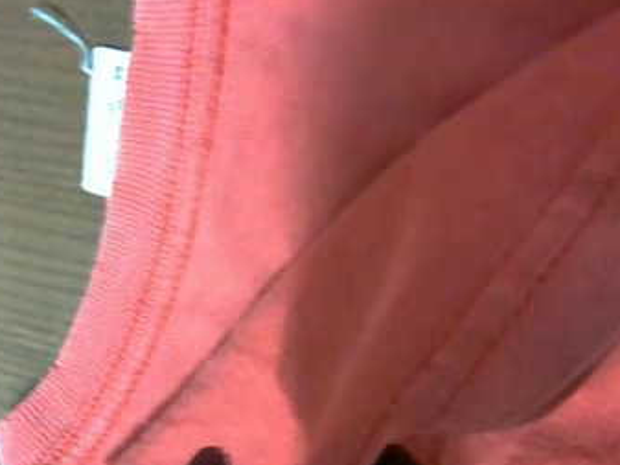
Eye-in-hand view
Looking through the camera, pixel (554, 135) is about 4 inches away.
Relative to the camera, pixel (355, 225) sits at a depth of 5 inches.
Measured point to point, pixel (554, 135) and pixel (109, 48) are 4 inches apart.
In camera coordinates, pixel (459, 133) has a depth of 4 inches.
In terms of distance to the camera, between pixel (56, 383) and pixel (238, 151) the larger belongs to pixel (56, 383).
